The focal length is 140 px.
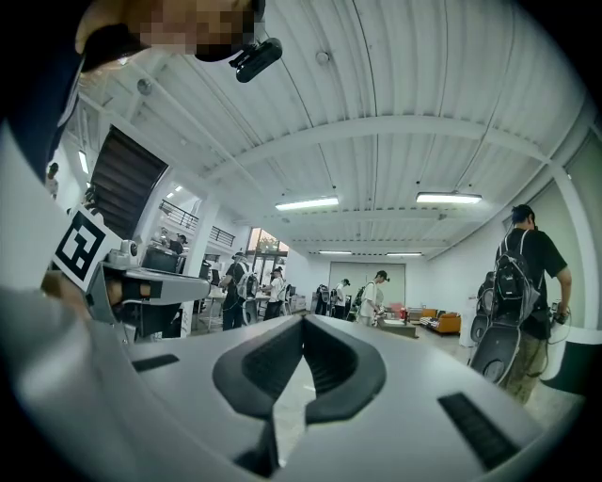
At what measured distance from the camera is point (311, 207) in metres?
3.35

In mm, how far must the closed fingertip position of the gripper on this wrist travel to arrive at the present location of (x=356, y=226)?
4154

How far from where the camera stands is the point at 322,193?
2758 millimetres

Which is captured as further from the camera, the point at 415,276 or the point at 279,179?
the point at 415,276

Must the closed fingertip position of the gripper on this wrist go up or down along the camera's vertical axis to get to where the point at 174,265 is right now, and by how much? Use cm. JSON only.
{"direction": "down", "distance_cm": 35.3}

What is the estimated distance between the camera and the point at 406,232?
12.424 ft

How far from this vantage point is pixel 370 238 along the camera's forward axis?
4.65 metres

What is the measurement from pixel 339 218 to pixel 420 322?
5.63 m

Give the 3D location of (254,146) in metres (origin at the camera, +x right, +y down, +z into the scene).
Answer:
(-0.722, -1.453, 1.809)

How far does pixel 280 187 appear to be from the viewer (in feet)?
8.94

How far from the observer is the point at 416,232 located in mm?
3691

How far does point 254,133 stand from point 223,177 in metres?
1.34

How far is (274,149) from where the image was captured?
166.1 cm

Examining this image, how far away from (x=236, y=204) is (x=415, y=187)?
148.78 inches

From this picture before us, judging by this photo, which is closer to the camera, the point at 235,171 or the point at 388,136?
the point at 388,136

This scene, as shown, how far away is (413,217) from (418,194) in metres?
1.07

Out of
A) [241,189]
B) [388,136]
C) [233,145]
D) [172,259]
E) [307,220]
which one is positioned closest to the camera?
[388,136]

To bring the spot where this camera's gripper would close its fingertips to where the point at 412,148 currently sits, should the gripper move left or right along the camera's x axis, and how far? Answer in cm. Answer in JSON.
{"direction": "right", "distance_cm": 149.3}

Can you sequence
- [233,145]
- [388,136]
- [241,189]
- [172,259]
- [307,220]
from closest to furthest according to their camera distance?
[388,136] → [233,145] → [172,259] → [241,189] → [307,220]

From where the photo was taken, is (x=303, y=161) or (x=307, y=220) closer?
(x=303, y=161)

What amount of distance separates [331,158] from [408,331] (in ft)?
9.16

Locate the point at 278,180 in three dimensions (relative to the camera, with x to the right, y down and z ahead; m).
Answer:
(-0.452, -1.198, 2.521)

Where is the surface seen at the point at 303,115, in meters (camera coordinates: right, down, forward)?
(0.006, -1.509, 1.326)

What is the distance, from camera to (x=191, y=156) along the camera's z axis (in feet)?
6.30

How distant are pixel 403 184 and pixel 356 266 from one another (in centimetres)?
416.4

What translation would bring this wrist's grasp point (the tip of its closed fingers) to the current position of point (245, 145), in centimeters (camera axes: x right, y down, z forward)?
(-84.5, -152.6, 168.2)

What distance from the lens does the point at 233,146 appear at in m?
1.80
